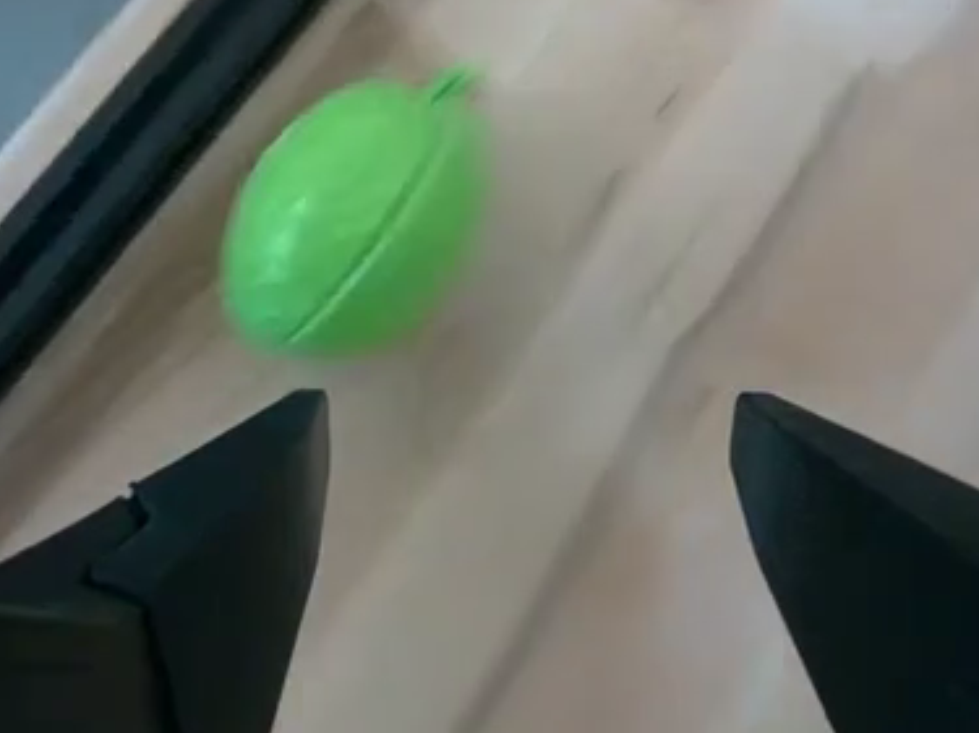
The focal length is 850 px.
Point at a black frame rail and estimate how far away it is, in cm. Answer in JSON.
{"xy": [137, 194], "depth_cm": 20.5}
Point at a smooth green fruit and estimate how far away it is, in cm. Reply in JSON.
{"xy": [353, 217], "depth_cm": 17.4}
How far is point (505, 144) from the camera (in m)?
0.224
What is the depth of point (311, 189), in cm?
17.6
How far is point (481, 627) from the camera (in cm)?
20.1
